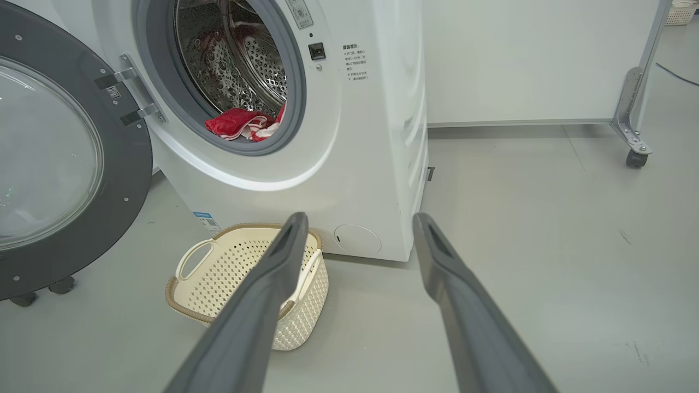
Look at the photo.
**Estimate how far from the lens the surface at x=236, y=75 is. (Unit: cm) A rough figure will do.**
59 centimetres

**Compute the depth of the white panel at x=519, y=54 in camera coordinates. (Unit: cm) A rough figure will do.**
75 centimetres

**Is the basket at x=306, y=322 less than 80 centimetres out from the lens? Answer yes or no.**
yes

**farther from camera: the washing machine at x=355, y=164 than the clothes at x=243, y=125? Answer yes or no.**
no

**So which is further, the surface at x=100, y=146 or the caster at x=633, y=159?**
the caster at x=633, y=159

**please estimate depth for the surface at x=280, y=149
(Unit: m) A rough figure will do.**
0.50 metres

